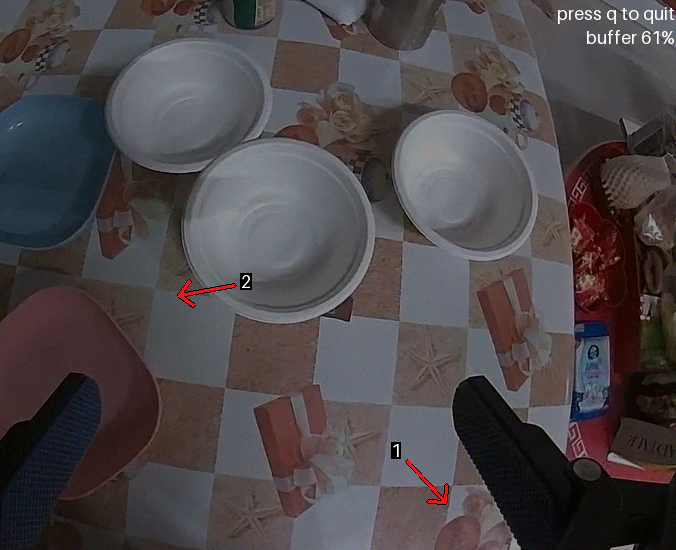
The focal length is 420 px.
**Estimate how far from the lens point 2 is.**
about 29.6cm

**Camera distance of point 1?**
about 30.0cm

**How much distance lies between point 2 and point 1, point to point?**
about 26.7cm

